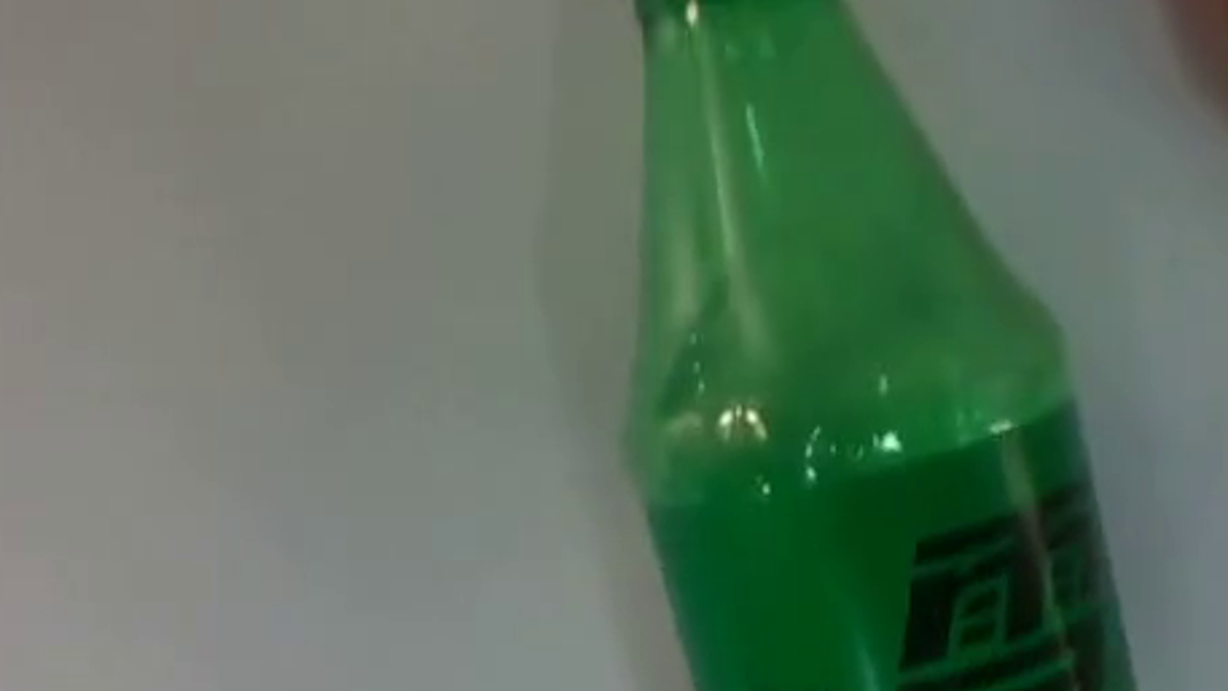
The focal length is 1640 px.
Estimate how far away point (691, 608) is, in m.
0.22
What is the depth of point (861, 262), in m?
0.21
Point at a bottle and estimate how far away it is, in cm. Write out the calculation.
Position in the image: (855, 450)
Edges: (675, 613), (1097, 520)
Size in the image = √((1097 - 675)² + (613 - 520)²) = 432 px
Physical size ≈ 5.6 cm
Distance = focal length × physical size / size in the image = 1640 × 5.6 / 432 = 21.3 cm
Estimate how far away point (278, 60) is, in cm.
23.4
